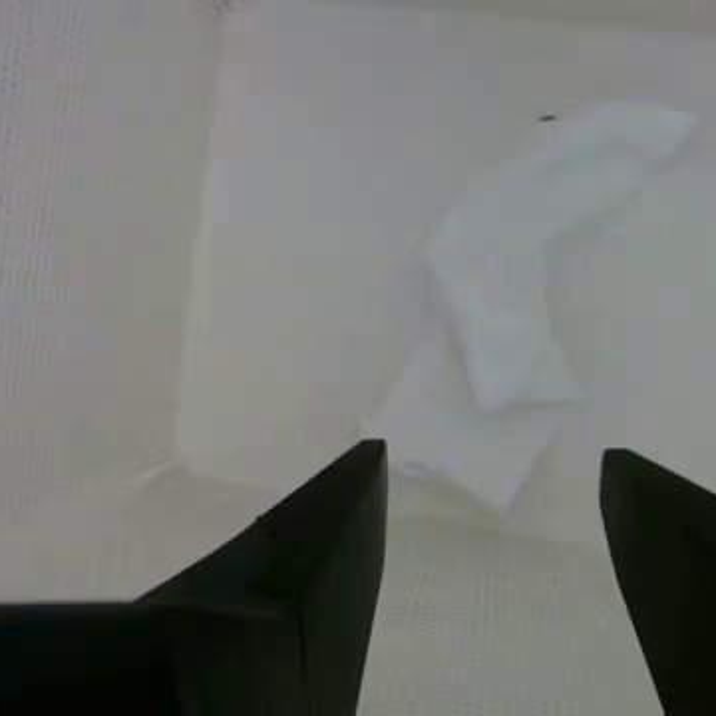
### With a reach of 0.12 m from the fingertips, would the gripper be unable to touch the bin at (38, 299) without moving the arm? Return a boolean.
true

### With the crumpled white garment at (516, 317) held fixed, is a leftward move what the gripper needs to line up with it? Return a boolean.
false

